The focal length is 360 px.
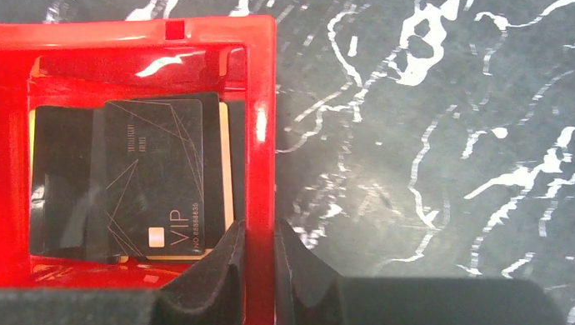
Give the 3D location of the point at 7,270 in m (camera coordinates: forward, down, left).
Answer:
(0.182, 0.058, 0.152)

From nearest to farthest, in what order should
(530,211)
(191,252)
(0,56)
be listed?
(0,56) → (191,252) → (530,211)

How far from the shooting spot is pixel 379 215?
20.1 centimetres

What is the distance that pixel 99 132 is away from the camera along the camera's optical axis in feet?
0.588

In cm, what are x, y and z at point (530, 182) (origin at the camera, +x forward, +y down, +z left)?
(19.9, 1.1, -13.0)

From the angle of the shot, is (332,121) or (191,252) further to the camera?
(332,121)

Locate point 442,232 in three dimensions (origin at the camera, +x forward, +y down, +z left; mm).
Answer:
(200, 39, -85)

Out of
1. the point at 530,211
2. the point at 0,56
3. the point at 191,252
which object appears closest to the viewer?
the point at 0,56

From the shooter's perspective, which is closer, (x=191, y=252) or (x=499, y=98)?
(x=191, y=252)

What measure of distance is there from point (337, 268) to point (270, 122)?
0.364 feet

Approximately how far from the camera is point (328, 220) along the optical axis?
0.202 m

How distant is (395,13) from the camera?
20.3 cm

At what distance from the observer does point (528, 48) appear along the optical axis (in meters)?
0.201

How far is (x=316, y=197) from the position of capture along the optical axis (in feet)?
0.665

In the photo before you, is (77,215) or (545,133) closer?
(77,215)

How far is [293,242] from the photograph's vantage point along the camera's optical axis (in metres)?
0.113

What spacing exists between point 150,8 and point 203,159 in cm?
10.1

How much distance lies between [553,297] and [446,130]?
4.21 inches

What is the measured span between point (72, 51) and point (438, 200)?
0.187m

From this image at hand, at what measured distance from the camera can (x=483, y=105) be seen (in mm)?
201

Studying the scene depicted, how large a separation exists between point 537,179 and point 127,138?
21.5 centimetres

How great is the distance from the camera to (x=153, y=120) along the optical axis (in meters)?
0.174
